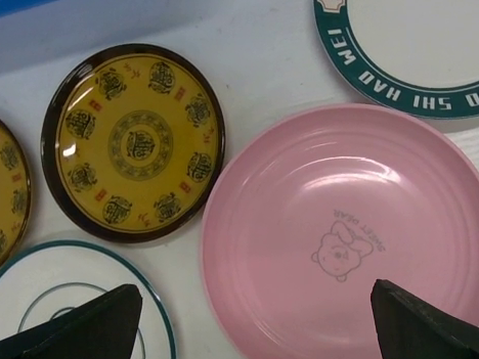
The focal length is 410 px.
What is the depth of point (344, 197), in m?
0.298
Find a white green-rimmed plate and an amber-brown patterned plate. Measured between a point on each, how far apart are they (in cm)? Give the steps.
White green-rimmed plate: pixel (441, 53), depth ≈ 28.6 cm
Amber-brown patterned plate: pixel (134, 130), depth ≈ 32.3 cm
Difference in the image plane ≈ 23.5 cm
Depth difference = 32.3 − 28.6 = 3.7 cm
Distance = √(difference in the image plane² + depth difference²) = √(23.5² + 3.7²) = 23.8 cm
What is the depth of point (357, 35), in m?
0.296
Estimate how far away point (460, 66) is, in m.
0.283
